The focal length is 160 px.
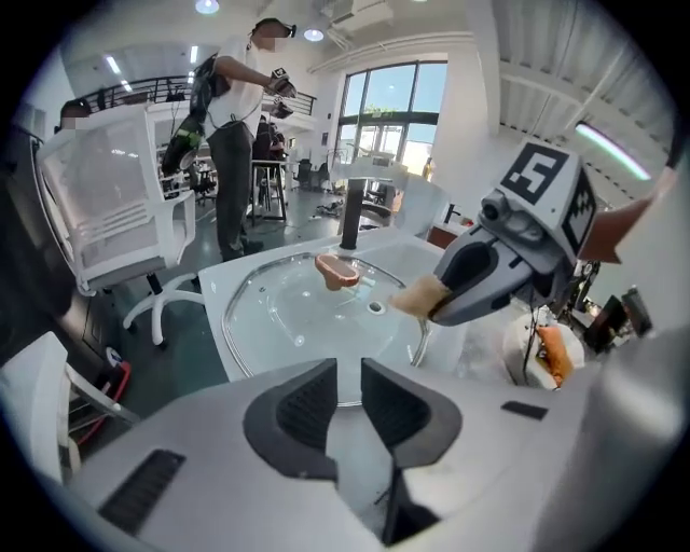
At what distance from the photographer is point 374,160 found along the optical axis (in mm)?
1006

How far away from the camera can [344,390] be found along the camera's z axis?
14.7cm

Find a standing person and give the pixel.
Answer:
(232,130)

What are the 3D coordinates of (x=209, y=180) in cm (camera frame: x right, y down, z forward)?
(-323.7, -226.2, 282.6)

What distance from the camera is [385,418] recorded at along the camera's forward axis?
7.0 cm

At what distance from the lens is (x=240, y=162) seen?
714mm

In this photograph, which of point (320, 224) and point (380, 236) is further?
point (320, 224)

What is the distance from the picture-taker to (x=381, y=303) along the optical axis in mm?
279

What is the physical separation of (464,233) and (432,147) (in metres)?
4.096

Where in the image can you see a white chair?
(109, 206)

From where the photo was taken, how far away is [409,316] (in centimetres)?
26.1

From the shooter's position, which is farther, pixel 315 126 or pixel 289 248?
pixel 315 126

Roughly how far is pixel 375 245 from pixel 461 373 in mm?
412

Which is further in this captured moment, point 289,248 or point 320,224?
point 320,224

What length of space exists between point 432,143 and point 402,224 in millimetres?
3467

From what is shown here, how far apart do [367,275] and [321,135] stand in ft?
19.929

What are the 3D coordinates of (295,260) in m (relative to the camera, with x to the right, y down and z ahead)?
(-0.108, -0.033, 0.341)

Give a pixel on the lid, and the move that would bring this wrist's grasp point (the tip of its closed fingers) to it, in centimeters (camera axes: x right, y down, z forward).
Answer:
[292,314], offset (-8.6, 0.4, 11.9)

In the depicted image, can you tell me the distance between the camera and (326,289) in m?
0.288

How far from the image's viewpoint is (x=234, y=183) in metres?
0.763
